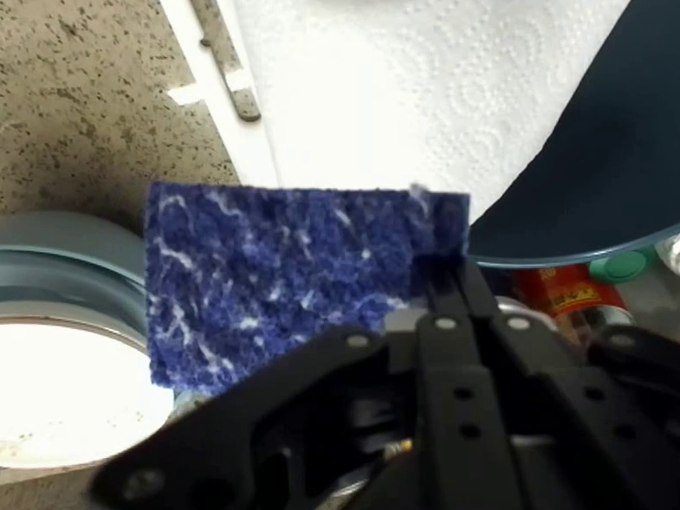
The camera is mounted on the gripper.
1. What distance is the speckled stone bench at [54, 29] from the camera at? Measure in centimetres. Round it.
39 centimetres
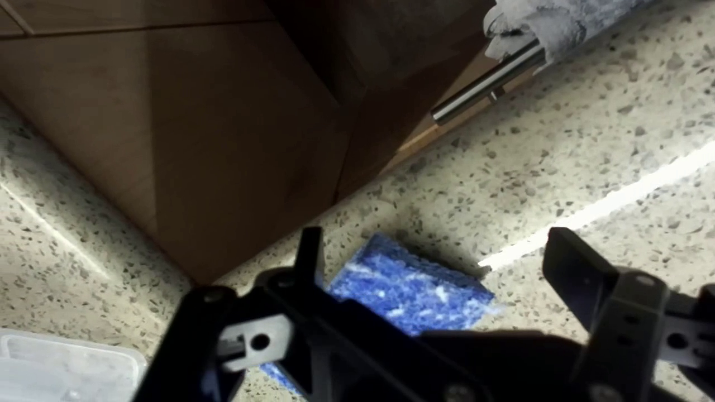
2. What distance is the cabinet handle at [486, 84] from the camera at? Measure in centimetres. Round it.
24 centimetres
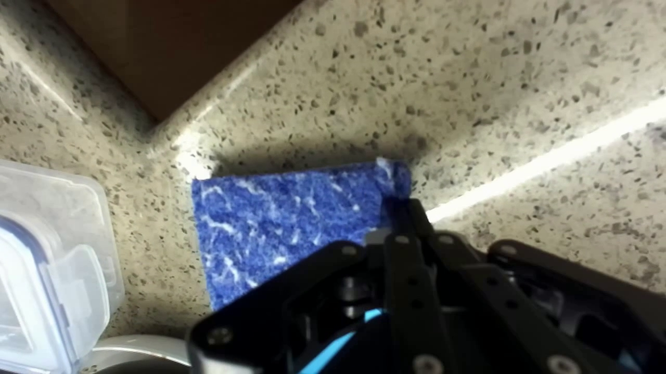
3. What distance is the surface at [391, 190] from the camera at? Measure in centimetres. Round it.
16 centimetres
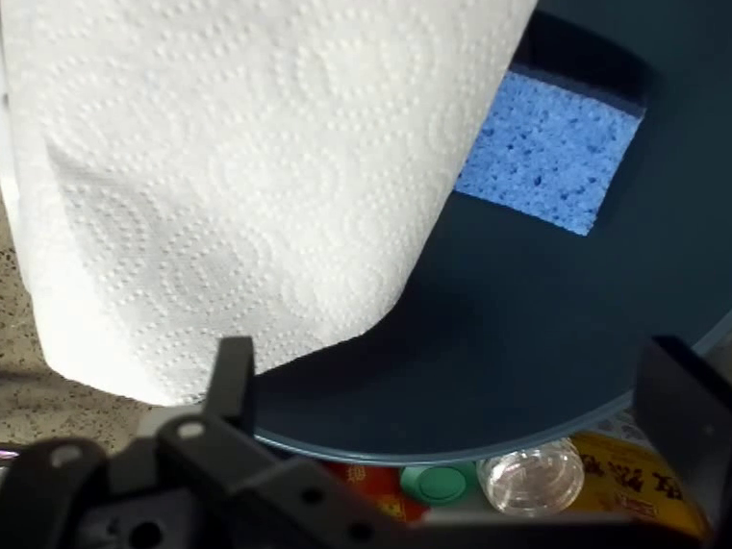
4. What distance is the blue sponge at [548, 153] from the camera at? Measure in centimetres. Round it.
33 centimetres
